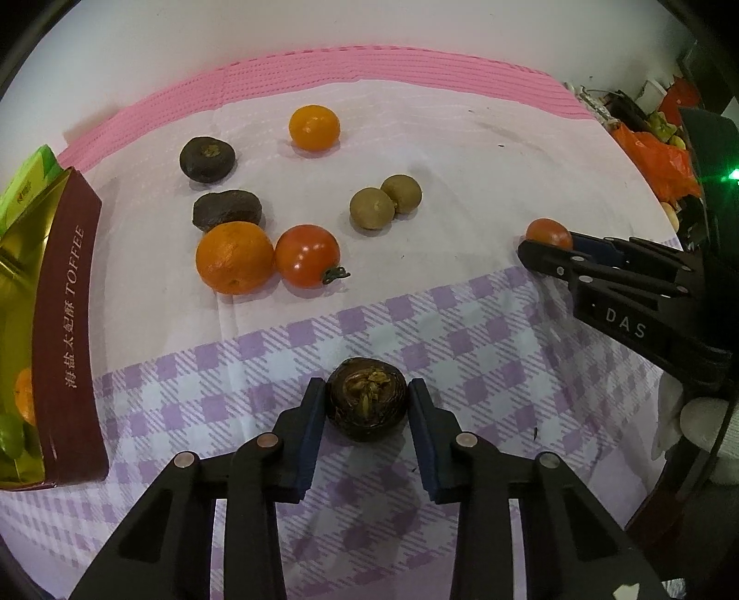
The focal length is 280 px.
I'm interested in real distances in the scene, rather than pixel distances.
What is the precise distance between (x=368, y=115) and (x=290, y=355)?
0.209 meters

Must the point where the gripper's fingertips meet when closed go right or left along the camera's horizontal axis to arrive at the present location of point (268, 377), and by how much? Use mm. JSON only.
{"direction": "left", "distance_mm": 46}

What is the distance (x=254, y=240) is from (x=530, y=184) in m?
0.222

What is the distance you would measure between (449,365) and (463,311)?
0.103 ft

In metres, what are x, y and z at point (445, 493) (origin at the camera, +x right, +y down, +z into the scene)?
(0.020, 0.047, 0.062)

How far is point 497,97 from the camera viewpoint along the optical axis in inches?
10.37

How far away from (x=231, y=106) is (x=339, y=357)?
265 mm

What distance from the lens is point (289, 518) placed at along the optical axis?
10.3cm

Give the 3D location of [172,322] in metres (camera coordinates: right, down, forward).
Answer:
(-0.106, 0.005, 0.129)

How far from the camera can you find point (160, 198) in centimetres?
15.7

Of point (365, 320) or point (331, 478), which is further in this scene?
point (365, 320)

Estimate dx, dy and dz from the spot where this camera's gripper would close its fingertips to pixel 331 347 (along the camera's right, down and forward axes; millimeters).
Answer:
(-17, -18, 4)

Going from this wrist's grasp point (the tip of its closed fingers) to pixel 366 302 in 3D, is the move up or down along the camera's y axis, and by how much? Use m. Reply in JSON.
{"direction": "up", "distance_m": 0.040}

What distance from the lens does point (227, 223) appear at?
11.5cm

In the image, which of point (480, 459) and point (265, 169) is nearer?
point (480, 459)

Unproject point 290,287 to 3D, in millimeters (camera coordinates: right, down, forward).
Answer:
(-40, -13, 143)

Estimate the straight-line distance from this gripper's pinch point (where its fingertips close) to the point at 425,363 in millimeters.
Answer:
31

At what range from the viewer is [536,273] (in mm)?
164

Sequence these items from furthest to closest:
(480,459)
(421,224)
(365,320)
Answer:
(421,224)
(365,320)
(480,459)

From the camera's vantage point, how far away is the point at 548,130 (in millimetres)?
252

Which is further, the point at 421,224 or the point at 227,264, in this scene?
the point at 421,224

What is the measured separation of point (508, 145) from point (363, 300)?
220 mm

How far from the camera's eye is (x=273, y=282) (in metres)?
0.143

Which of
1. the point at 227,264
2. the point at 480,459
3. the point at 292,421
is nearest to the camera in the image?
the point at 480,459

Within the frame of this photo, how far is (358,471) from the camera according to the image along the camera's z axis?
0.379 feet

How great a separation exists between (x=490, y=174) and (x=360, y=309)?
15.8 centimetres

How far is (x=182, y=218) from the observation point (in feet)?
0.499
